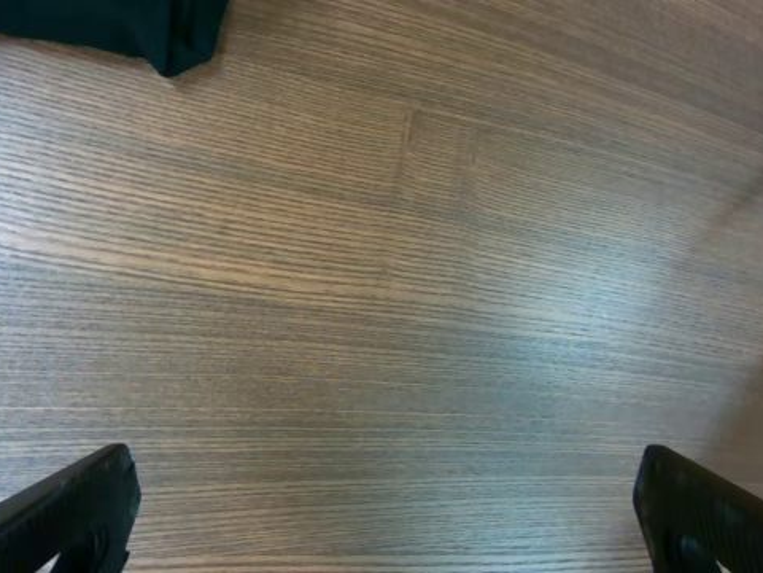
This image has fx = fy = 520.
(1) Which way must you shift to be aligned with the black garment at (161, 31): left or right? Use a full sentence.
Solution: Measured against the claw, the black garment at (161, 31) lies left.
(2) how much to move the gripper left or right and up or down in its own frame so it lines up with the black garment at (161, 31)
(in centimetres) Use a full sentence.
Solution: The sideways and vertical offset from the gripper's axis to the black garment at (161, 31) is 8.2 cm to the left and 7.4 cm up.
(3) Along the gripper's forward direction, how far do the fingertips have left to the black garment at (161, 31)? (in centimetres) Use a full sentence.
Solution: In the pointing direction, the distance still to close between the jaws and the black garment at (161, 31) is 13.6 cm.
